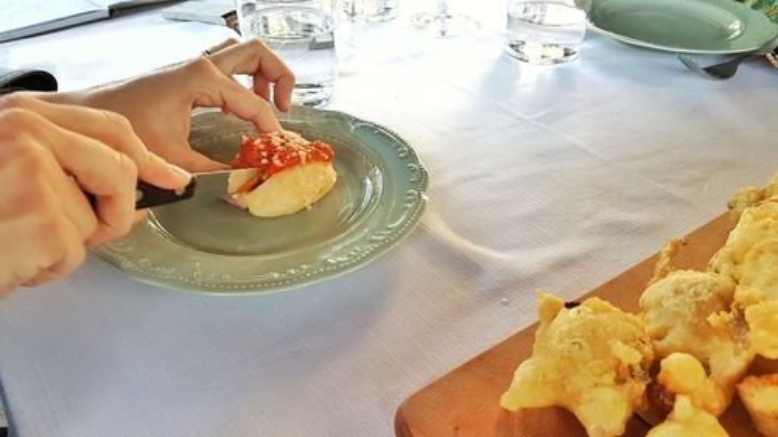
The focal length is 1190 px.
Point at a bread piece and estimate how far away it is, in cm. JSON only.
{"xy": [280, 174], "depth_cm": 96.9}
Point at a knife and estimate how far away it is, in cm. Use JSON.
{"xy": [170, 195], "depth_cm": 84.3}
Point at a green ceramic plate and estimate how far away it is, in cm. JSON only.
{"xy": [291, 238], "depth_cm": 94.0}
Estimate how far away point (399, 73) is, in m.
1.282
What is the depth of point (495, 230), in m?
0.984
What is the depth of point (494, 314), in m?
0.888
